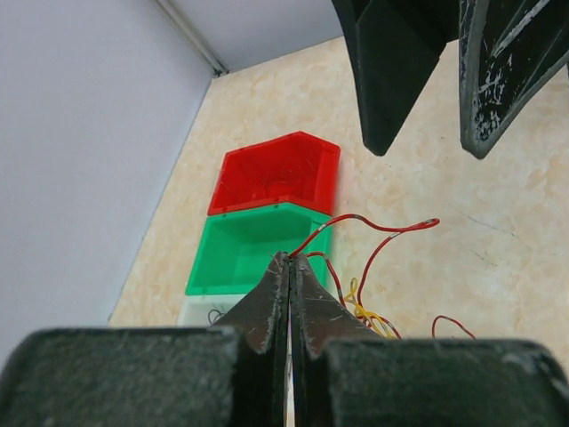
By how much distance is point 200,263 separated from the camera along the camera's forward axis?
0.529 meters

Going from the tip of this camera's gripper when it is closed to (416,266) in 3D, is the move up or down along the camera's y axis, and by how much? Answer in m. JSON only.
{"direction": "down", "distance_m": 0.043}

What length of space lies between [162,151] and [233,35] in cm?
32.8

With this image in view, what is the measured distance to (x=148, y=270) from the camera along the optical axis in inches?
27.89

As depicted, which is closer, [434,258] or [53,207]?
[434,258]

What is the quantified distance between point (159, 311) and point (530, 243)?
1.773 ft

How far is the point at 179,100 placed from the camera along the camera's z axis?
2.950ft

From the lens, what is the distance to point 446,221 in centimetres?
45.6

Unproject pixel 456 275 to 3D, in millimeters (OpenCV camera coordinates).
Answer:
(190, 68, 420)

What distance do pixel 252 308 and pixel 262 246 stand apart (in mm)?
498

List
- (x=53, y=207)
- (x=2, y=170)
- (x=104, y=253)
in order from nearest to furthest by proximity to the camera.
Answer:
(x=2, y=170) < (x=53, y=207) < (x=104, y=253)

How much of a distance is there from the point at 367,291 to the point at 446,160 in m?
0.200

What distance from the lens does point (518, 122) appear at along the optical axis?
18.52 inches

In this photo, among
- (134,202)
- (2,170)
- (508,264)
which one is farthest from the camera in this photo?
(134,202)

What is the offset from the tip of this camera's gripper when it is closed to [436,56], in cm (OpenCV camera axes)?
(8.2, -10.7, 6.3)

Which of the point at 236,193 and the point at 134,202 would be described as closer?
the point at 236,193

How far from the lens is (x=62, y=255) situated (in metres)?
0.667

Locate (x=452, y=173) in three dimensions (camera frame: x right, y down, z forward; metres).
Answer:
(0.213, -0.050, 0.483)

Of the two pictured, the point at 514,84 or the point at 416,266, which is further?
the point at 416,266

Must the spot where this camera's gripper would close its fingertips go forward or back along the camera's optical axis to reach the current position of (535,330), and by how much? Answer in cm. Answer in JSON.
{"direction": "forward", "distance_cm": 20.7}

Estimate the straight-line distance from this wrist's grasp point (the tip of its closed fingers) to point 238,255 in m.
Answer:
0.457

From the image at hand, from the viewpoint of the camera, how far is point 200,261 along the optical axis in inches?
20.90

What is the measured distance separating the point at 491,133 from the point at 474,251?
1.045 feet

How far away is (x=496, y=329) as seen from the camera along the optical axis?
1.226 ft

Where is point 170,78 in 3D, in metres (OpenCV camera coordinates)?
(-0.263, -0.310, 0.884)

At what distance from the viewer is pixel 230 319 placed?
0.277 ft

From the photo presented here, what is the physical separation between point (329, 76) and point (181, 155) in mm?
362
